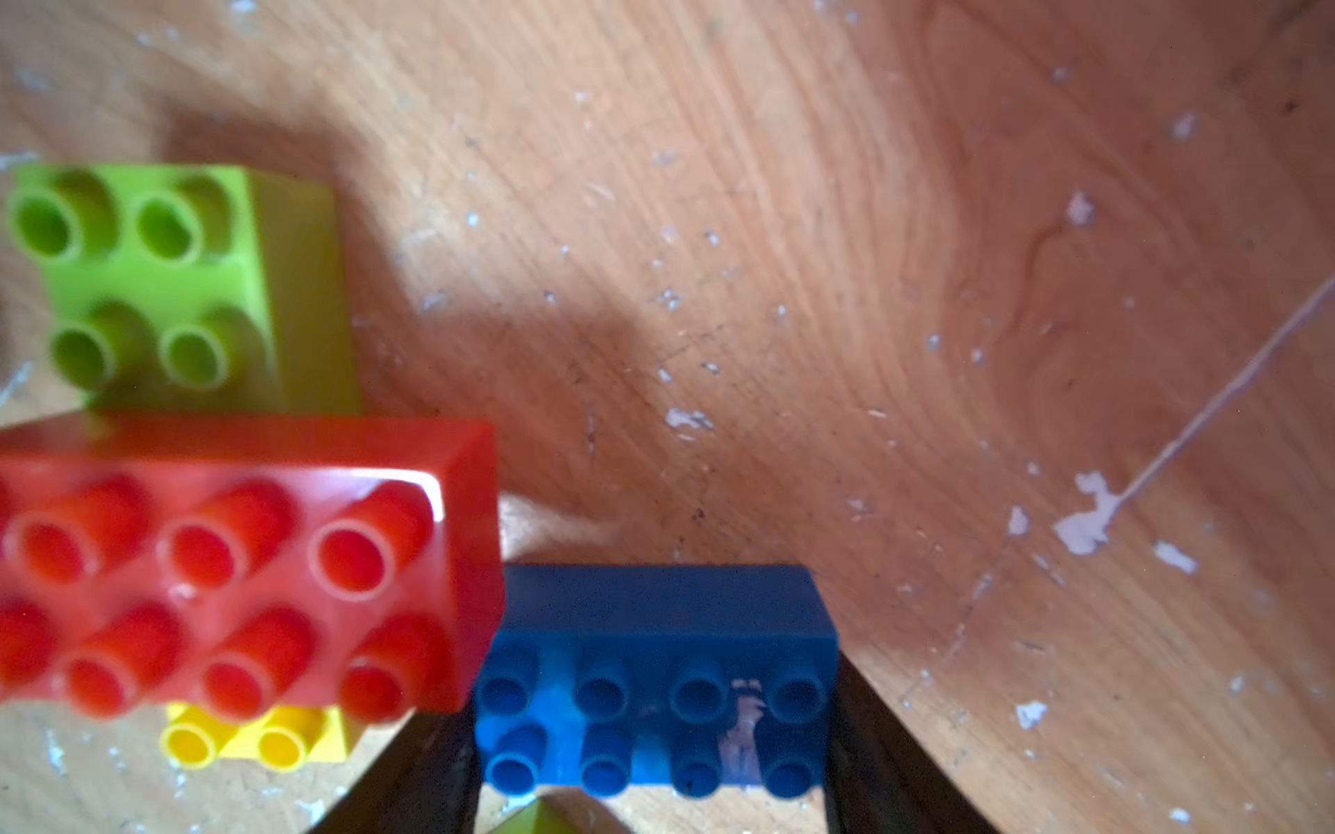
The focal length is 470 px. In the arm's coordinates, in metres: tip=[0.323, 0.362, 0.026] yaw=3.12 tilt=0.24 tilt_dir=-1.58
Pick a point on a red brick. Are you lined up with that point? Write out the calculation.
Red brick: pixel (239, 570)
Where the gripper would land: (657, 674)
Offset right in the image: about -0.046 m
Offset up in the image: about 0.042 m
Image right, in the arm's axes = (cos(yaw), sin(yaw)) = (cos(3.12), sin(3.12)) = (-1.000, 0.022)
Image up, in the arm's axes = (-sin(yaw), cos(yaw)) = (-0.022, -1.000)
Move = offset right * image right + offset up * image up = -0.046 * (-1.000, 0.022) + 0.042 * (-0.022, -1.000) = (0.045, -0.043) m
New position = tip + move = (0.323, 0.362) + (0.045, -0.043) = (0.368, 0.319) m
Distance to move = sqrt(0.045^2 + (-0.043)^2) = 0.062 m
Lined up (within 0.02 m)? 0.062 >= 0.02, so no
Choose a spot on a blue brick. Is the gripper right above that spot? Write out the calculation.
Blue brick: pixel (653, 679)
Where the gripper would land: (657, 674)
Offset right in the image: about 0.000 m
Offset up in the image: about 0.011 m
Image right, in the arm's axes = (cos(yaw), sin(yaw)) = (cos(3.12), sin(3.12)) = (-1.000, 0.022)
Image up, in the arm's axes = (-sin(yaw), cos(yaw)) = (-0.022, -1.000)
Move = offset right * image right + offset up * image up = 0.000 * (-1.000, 0.022) + 0.011 * (-0.022, -1.000) = (0.000, -0.011) m
New position = tip + move = (0.323, 0.362) + (0.000, -0.011) = (0.323, 0.351) m
Distance to move = sqrt(0.000^2 + (-0.011)^2) = 0.011 m
Lined up (within 0.02 m)? 0.011 < 0.02, so yes
